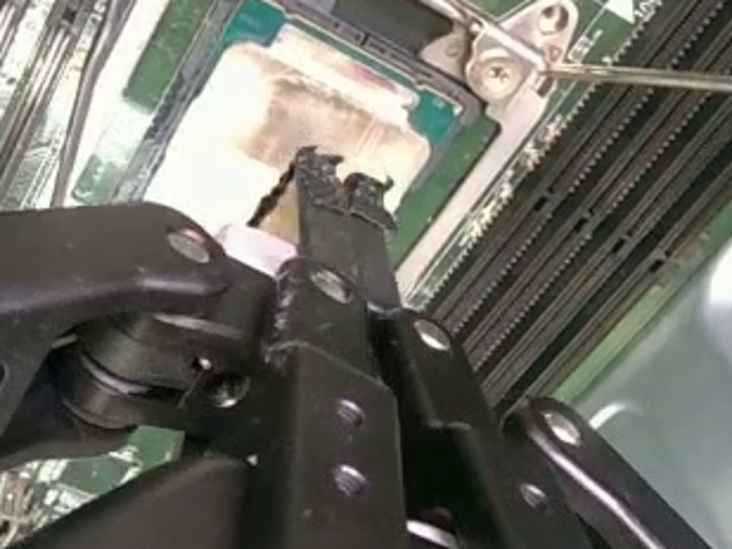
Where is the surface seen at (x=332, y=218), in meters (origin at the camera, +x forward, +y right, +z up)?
(0.148, -0.005, 0.009)

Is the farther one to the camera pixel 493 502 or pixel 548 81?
pixel 548 81

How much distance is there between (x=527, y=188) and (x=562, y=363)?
0.046 meters

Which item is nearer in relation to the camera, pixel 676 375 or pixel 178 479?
pixel 178 479

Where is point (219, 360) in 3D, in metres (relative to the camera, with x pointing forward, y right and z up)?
(0.108, -0.017, -0.010)

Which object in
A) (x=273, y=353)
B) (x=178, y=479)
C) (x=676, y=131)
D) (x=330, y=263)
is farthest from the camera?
(x=676, y=131)

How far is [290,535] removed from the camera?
7.2 cm

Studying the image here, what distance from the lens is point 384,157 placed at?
0.571ft

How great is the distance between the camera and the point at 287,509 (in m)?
0.074

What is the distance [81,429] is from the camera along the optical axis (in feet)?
0.342

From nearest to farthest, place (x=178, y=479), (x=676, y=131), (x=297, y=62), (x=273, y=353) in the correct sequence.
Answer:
(x=178, y=479), (x=273, y=353), (x=297, y=62), (x=676, y=131)

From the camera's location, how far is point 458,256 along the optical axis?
0.646 feet

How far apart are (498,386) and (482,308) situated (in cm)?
2.3

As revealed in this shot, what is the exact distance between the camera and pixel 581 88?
0.181m

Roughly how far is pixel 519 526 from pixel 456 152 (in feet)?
0.341

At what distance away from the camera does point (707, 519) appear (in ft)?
0.600

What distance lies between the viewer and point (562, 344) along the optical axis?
0.212 metres

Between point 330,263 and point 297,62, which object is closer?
point 330,263

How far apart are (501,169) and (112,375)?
10.3 cm

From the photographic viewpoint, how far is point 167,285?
0.331 ft

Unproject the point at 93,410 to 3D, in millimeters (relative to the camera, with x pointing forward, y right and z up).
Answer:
(104, -31, -15)

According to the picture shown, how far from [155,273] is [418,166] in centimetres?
8.4

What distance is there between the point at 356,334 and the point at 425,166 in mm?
71
